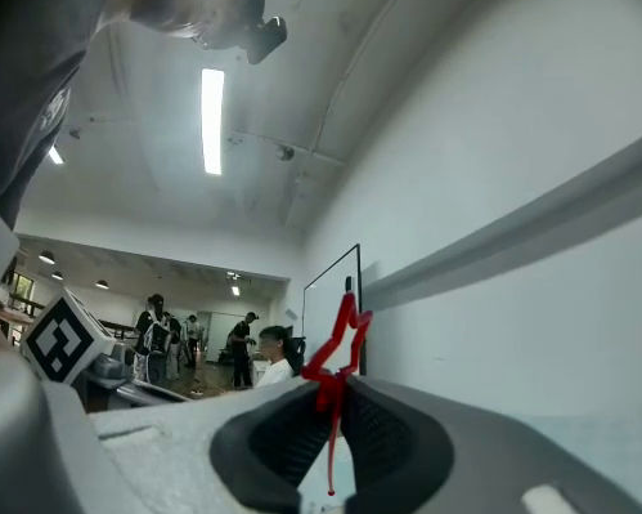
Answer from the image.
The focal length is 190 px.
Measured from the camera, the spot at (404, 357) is 1.1 metres away.
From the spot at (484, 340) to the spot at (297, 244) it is 3.2 metres.
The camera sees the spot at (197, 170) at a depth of 2.7 metres.
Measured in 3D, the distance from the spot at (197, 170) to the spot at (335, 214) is 2.2 metres.
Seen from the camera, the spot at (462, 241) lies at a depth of 0.7 metres.
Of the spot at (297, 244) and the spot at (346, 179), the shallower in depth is the spot at (346, 179).
